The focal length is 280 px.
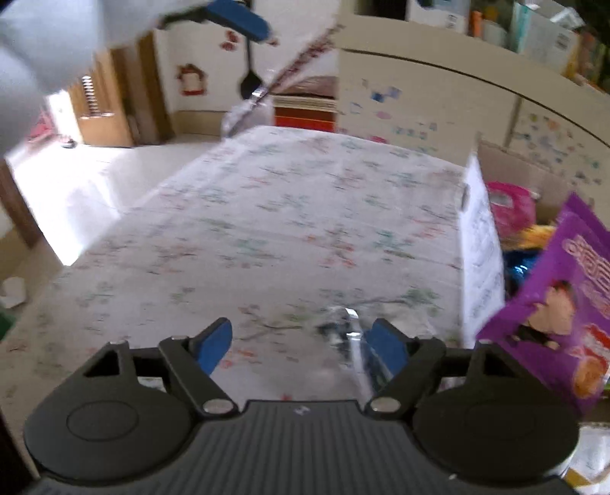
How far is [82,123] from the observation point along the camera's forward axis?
1.21 metres

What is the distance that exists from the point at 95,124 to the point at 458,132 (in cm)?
172.5

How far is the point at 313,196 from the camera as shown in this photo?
0.31 meters

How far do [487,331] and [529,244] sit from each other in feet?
0.33

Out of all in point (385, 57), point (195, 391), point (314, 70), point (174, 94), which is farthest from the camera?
point (174, 94)

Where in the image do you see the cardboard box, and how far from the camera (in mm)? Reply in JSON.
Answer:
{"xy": [482, 248], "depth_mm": 192}

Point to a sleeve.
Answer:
[38,50]

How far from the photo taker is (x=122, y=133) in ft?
3.75

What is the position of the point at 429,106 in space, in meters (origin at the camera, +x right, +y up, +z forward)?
(0.181, 0.212, 0.333)

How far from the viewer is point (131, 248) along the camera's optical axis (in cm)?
25.7

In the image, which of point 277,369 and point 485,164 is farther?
point 485,164

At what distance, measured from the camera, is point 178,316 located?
7.96 inches

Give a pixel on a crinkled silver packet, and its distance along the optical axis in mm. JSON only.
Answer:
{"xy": [349, 336], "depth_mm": 189}

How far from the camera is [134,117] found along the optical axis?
43.20 inches

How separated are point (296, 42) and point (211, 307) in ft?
3.02

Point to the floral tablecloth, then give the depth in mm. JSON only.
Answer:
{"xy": [289, 228], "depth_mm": 269}

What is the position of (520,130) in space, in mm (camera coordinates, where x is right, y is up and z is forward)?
(305, 176, 279)

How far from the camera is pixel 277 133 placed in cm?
44.2

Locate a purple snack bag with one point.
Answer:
(564, 304)

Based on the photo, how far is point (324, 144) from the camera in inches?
15.80

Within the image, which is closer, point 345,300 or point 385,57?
point 345,300

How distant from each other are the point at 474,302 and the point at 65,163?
6.466 ft
